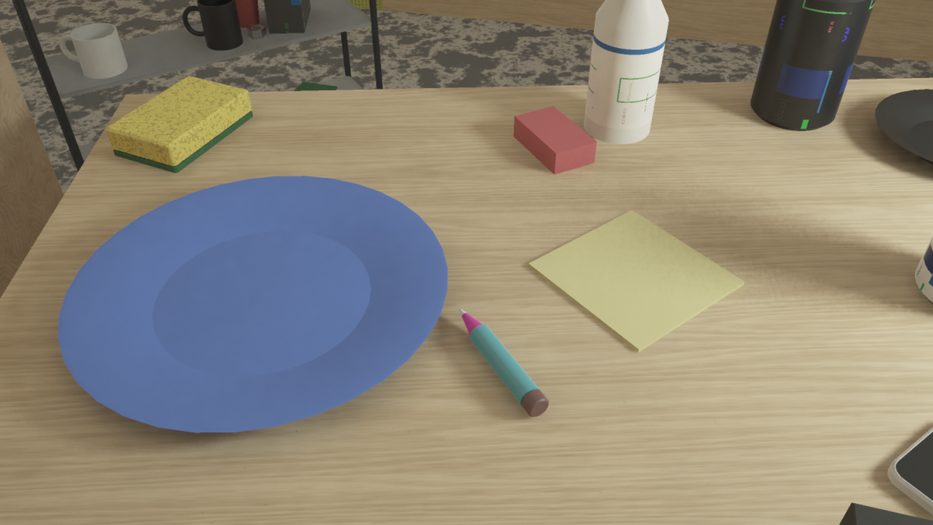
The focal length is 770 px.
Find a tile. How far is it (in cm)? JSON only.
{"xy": [635, 278], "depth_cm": 54.9}
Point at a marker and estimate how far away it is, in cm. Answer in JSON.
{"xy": [506, 367], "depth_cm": 47.0}
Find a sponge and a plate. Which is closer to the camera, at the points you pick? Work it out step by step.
Sponge: pixel (180, 124), depth ~ 66.5 cm
Plate: pixel (253, 304), depth ~ 52.7 cm
Comparison: 52.7 < 66.5
Answer: plate
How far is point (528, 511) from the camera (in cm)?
41.0
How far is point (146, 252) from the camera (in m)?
0.558
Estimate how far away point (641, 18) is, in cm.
62.4
